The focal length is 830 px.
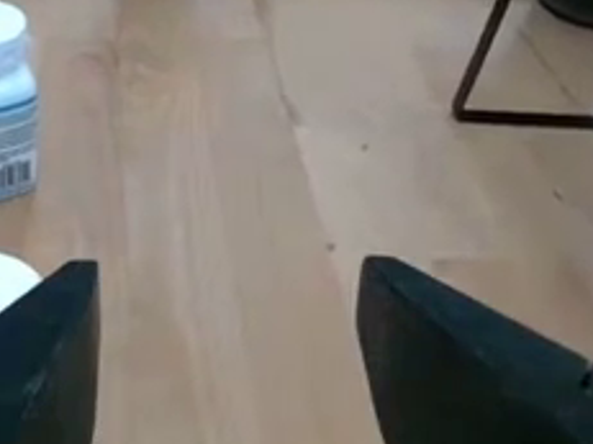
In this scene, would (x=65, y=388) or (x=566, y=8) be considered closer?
(x=65, y=388)

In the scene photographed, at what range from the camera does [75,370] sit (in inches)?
3.33

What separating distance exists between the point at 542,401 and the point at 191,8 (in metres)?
0.501

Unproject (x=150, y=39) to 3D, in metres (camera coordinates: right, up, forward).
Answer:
(-0.091, 0.113, 0.501)

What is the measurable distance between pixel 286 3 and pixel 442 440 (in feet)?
1.667

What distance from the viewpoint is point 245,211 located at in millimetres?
403

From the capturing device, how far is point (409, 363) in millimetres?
94

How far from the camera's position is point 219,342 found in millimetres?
342

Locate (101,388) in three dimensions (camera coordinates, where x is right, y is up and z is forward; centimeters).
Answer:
(-7.4, -6.3, 31.2)

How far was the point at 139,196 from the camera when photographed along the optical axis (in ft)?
1.300

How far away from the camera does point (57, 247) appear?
14.14 inches

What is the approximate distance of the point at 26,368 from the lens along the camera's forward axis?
2.81 inches

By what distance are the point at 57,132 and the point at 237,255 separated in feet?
0.392

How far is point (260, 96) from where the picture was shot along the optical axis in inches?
18.82

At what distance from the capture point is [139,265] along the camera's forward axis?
363mm

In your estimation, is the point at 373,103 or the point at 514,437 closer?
the point at 514,437

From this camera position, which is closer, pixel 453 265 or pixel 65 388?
pixel 65 388

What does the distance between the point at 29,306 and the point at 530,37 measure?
557mm

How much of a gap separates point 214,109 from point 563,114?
0.210 m

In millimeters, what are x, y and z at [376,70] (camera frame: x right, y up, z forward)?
(47, 94, 524)

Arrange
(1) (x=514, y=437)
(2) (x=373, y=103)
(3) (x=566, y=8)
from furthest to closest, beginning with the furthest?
(3) (x=566, y=8), (2) (x=373, y=103), (1) (x=514, y=437)

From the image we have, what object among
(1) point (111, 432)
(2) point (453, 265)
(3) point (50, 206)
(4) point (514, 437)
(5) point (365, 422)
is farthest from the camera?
(2) point (453, 265)

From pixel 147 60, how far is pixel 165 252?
159 millimetres
